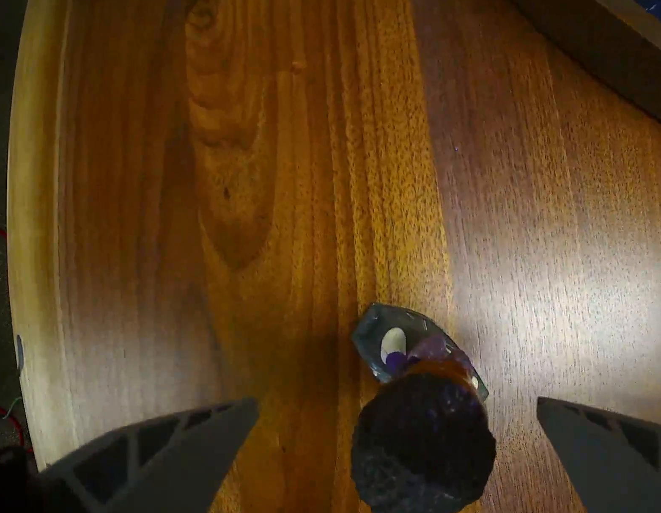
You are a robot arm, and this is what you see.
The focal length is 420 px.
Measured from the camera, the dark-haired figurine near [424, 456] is 96mm away.
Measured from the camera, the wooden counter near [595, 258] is 185mm away.
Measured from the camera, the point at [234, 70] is 229mm away.
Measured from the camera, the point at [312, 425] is 208mm away.
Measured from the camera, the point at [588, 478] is 75mm away.
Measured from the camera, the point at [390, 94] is 211mm away.
